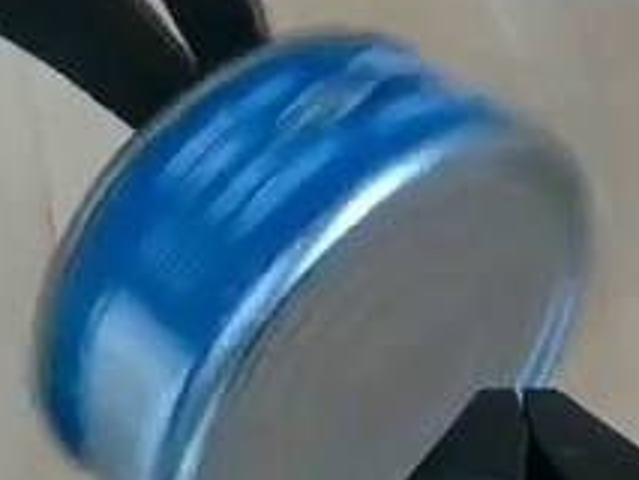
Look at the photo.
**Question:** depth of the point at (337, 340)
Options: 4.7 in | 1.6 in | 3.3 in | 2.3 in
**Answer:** 4.7 in

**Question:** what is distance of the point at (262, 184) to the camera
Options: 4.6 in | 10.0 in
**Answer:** 4.6 in

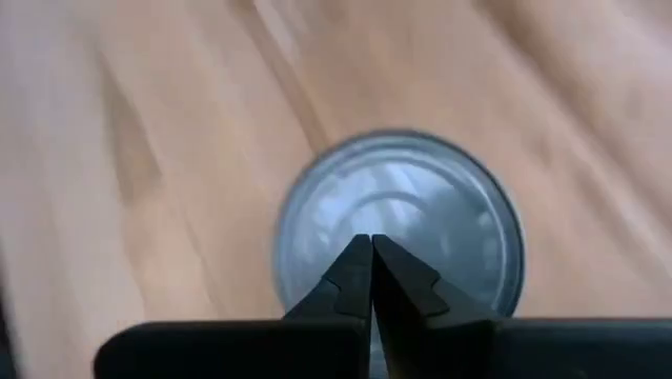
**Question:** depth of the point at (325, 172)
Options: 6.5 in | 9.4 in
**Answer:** 6.5 in

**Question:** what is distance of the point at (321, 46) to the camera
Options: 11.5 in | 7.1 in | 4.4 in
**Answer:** 7.1 in

